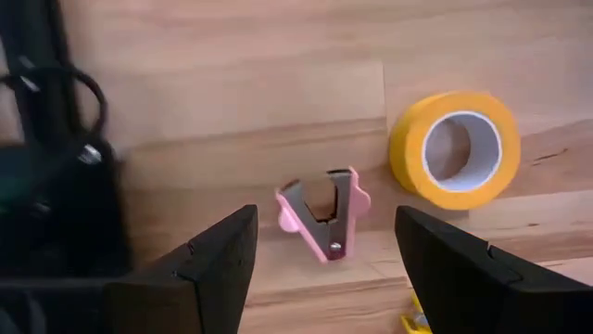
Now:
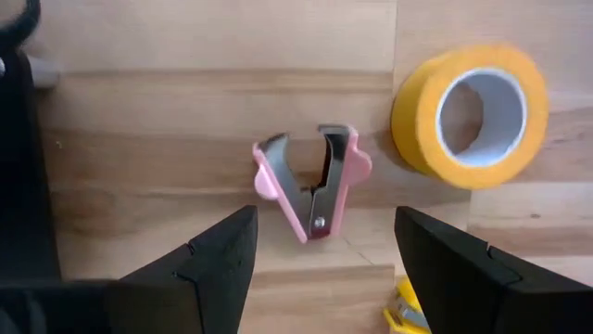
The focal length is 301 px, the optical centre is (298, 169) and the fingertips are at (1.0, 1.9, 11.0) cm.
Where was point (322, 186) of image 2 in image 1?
[334, 218]
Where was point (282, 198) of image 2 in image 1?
[302, 229]
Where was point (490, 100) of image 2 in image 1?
[473, 132]
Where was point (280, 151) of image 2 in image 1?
[297, 193]
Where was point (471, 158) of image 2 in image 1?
[455, 184]
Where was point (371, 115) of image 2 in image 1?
[372, 153]
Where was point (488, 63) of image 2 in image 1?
[461, 107]
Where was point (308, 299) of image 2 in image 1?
[332, 310]
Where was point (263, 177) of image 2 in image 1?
[285, 215]
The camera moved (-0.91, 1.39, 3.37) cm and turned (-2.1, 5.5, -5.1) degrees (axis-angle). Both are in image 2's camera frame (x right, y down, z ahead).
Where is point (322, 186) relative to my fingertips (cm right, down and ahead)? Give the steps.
In image 1: (334, 218)
Lens distortion: small
Without the rotation = (334, 218) rotated by (2.1, -5.5, 5.1) degrees = (301, 208)
Disparity in y = 208 - 186 = 22 px
Pixels from centre = 208 - 169 = 39 px
Depth = (focal length × move down - pixels from centre × move ahead) / disparity = (301 × 1.39 - 39 × 3.37) / 22 = (418.39 - 131.43) / 22 = 286.96 / 22 = 13.0 cm
Right of the camera = (x - centre x) × depth / focal length = (322 - 298) × 13.0 / 301 = 1.0 cm
Down from the camera = (y - centre y) × depth / focal length = (186 - 169) × 13.0 / 301 = 0.7 cm
From the fingertips = (right, down, depth) - fingertips = (1.0, 0.7, 13.0) - (1.0, 1.9, 11.0) = (0.0, -1.2, 2.0) cm
Between the fingers? no
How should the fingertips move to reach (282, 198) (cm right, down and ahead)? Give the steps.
In image 1: (302, 229)
Lens distortion: small
Without the rotation = (302, 229) rotated by (2.1, -5.5, 5.1) degrees = (268, 217)
Disparity in y = 217 - 198 = 19 px
Pixels from centre = 217 - 169 = 48 px
Depth = (focal length × move down - pixels from centre × move ahead) / disparity = (301 × 1.39 - 48 × 3.37) / 19 = (418.39 - 161.76) / 19 = 256.63 / 19 = 13.5 cm
Right of the camera = (x - centre x) × depth / focal length = (282 - 298) × 13.5 / 301 = -0.7 cm
Down from the camera = (y - centre y) × depth / focal length = (198 - 169) × 13.5 / 301 = 1.3 cm
From the fingertips = (right, down, depth) - fingertips = (-0.7, 1.3, 13.5) - (1.0, 1.9, 11.0) = (-1.7, -0.6, 2.5) cm
Between the fingers? no
